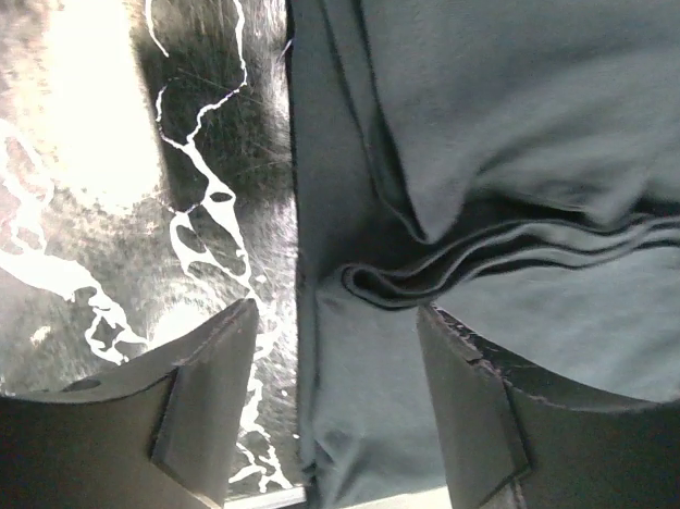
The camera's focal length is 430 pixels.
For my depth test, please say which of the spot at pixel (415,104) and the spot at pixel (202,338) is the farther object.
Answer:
the spot at pixel (415,104)
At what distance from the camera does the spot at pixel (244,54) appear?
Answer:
12.1 cm
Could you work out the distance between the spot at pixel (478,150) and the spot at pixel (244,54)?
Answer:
8.5 cm
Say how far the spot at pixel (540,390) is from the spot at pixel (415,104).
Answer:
9.9 cm
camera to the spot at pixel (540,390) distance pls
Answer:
7.5 cm
